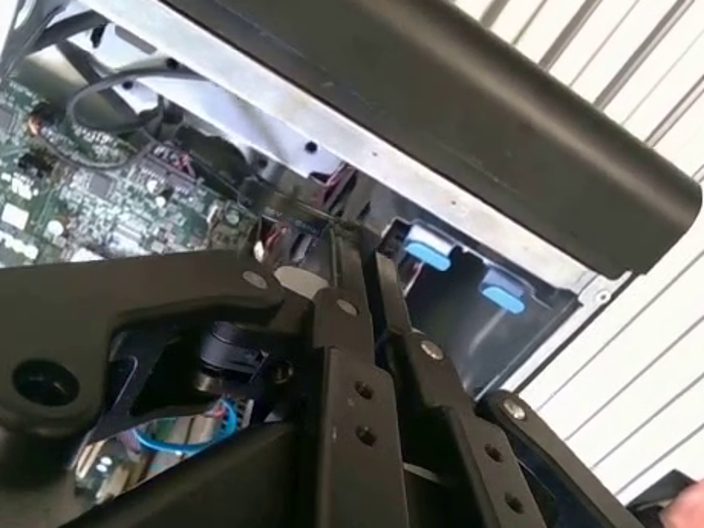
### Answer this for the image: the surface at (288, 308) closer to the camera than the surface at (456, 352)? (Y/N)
Y

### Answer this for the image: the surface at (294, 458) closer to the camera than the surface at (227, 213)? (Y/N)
Y

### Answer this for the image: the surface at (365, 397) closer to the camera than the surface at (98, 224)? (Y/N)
Y

